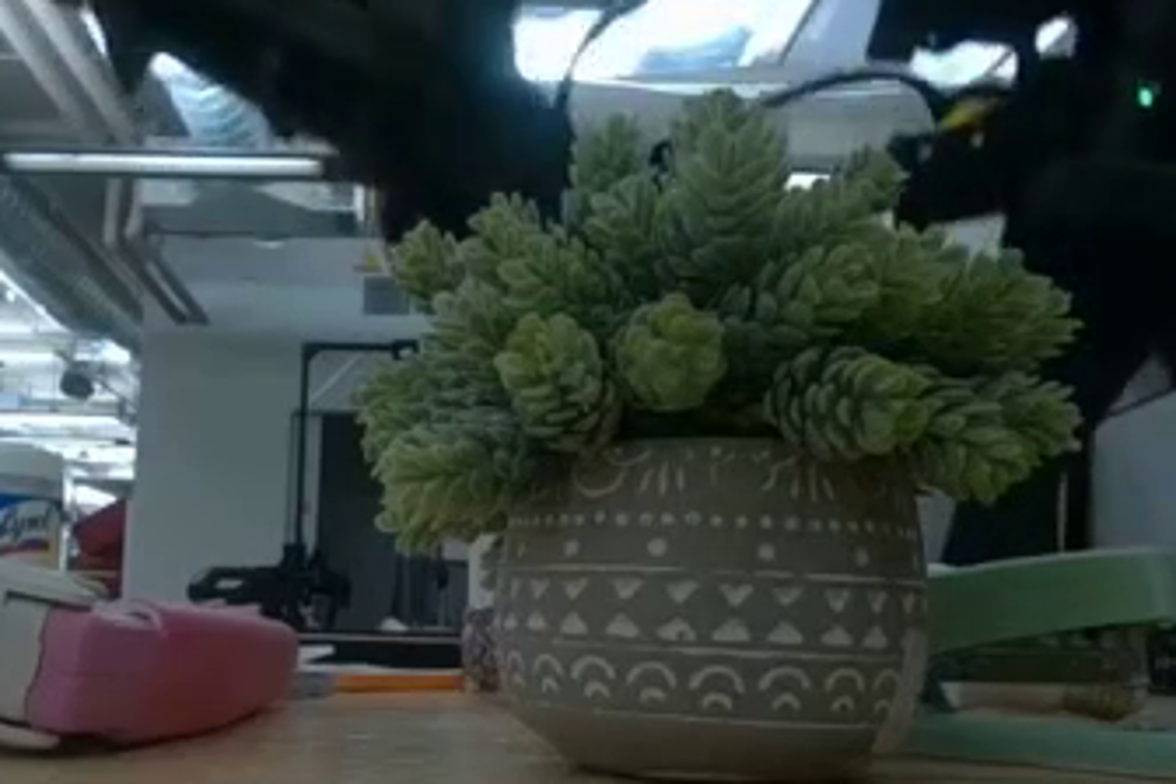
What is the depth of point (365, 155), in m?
0.46
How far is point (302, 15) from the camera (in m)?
0.44
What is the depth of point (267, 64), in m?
0.44
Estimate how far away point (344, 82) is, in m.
0.44
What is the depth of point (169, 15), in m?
0.46
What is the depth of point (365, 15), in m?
0.37
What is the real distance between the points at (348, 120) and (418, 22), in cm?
7.5
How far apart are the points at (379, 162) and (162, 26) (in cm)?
10.2
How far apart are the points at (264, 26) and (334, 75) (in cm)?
3.4
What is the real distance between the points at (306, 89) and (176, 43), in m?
0.06
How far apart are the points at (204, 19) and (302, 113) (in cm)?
5.2
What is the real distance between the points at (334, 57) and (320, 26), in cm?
1.4
